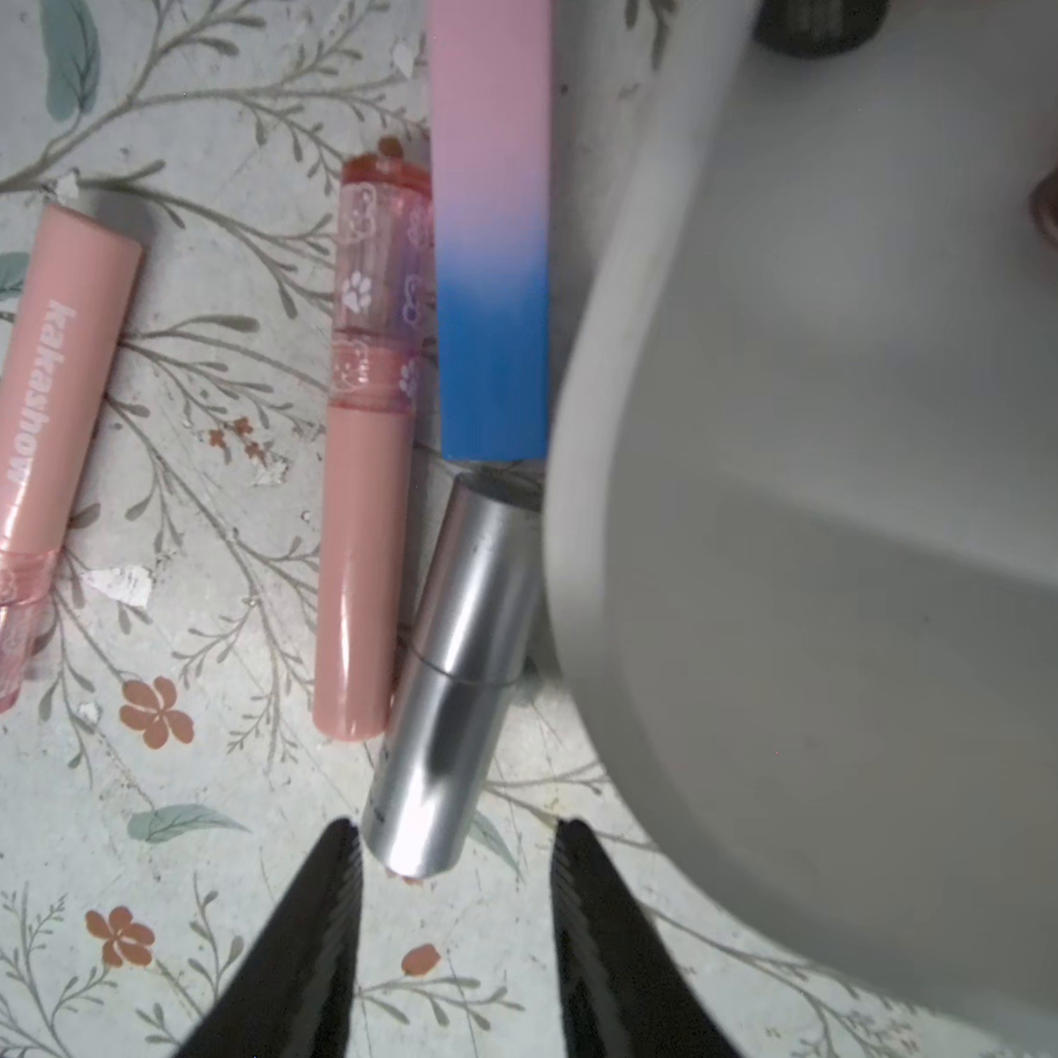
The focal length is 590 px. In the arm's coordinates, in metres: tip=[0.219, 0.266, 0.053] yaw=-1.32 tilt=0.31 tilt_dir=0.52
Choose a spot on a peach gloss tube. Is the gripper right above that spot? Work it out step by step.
Peach gloss tube: at (82, 270)
Going straight down, the gripper lands at: (480, 766)
Offset right in the picture ≈ -0.078 m
Offset up in the picture ≈ 0.090 m
Picture right, in the arm's axes = (cos(yaw), sin(yaw)) = (cos(-1.32), sin(-1.32)) = (0.248, -0.969)
Picture up, in the arm's axes = (-sin(yaw), cos(yaw)) = (0.969, 0.248)
Move = offset right × picture right + offset up × picture up = -0.078 × (0.248, -0.969) + 0.090 × (0.969, 0.248) = (0.068, 0.098) m
New position = tip + move = (0.219, 0.266) + (0.068, 0.098) = (0.287, 0.364) m
Distance to move = √(0.068² + 0.098²) = 0.119 m
Lined up (within 0.02 m)? 0.119 ≥ 0.02, so no
